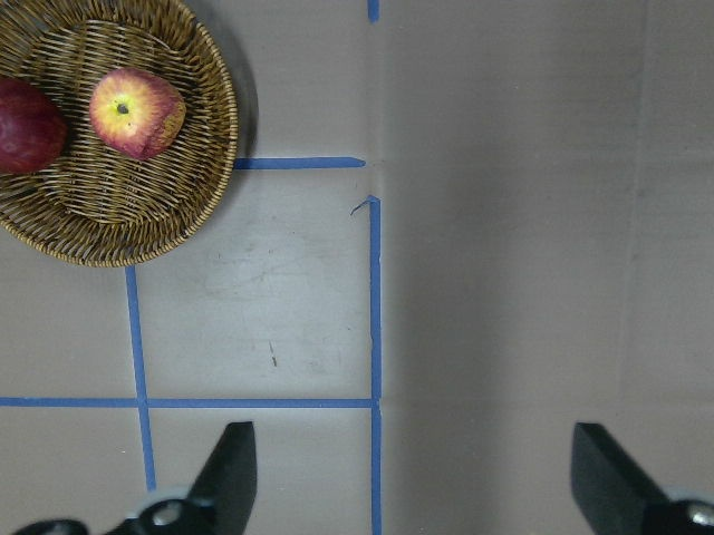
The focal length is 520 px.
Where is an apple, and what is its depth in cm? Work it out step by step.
Pixel: (137, 110)
Opposite edges: (116, 150), (154, 75)
Apparent span = sqrt((154 - 116)^2 + (150 - 75)^2) = 84 px
True span ≈ 6.7 cm
Distance from the camera = focal length * true span / apparent span = 520 * 6.7 / 84 = 41.5 cm
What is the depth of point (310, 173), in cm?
47.8
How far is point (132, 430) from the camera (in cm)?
52.9
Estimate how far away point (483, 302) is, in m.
0.495
